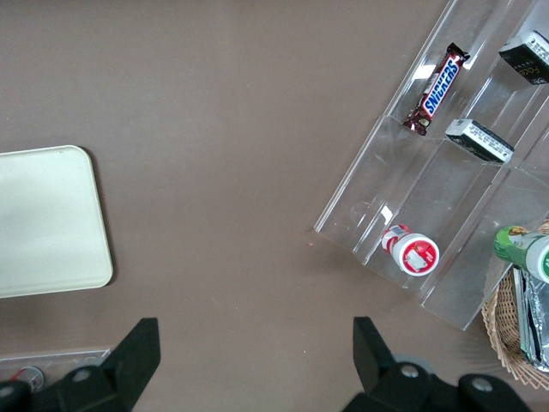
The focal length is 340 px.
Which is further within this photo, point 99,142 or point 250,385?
point 250,385

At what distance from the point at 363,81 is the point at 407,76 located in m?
0.070

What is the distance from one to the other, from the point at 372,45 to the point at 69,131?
1.741 feet

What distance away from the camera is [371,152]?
0.577m

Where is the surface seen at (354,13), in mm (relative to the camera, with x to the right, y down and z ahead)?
(121, -308, 554)

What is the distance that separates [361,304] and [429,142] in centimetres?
30.8

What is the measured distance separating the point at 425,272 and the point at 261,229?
288mm

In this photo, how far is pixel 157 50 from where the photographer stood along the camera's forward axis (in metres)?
0.568

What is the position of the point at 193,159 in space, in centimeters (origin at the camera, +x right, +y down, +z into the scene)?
(-15.0, -7.7, 59.2)

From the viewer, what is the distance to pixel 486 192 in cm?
53.2

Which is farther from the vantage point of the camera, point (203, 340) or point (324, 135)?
point (203, 340)

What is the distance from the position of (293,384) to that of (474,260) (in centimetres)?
39.5

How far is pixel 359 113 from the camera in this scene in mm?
575

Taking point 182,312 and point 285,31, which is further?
point 182,312

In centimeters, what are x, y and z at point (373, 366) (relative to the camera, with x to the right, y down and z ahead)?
(3.0, 5.3, 11.0)

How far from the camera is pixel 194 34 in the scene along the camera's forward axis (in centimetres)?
56.4

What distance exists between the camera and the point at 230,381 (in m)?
0.646

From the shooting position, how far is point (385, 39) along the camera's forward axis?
55.9 cm

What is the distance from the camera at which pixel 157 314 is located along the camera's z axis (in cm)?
66.1

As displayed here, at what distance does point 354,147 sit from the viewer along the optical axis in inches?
22.94

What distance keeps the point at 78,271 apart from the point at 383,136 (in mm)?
593
